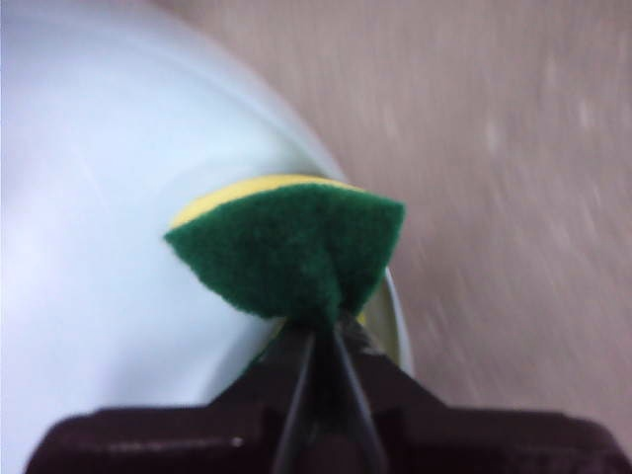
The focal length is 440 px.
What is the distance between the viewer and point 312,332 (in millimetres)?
114

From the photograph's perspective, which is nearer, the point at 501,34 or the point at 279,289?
the point at 279,289

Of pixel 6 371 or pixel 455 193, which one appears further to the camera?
pixel 455 193

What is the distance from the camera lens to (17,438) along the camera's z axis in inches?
7.89

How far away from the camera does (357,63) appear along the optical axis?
30.8 centimetres

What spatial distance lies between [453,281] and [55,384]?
0.217 metres

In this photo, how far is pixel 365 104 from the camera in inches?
11.78

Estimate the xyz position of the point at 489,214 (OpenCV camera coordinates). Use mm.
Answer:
(109, -14, 293)

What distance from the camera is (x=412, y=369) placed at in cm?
25.0

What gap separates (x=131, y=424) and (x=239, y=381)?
35 millimetres

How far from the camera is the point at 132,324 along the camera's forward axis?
0.728ft

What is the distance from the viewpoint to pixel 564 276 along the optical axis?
0.953 ft

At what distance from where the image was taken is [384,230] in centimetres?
13.5

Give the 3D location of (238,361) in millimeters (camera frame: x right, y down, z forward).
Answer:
(-43, 64, 225)

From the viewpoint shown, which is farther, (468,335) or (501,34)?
(501,34)

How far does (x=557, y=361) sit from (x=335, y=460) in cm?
24.4

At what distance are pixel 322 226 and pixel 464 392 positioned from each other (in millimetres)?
172
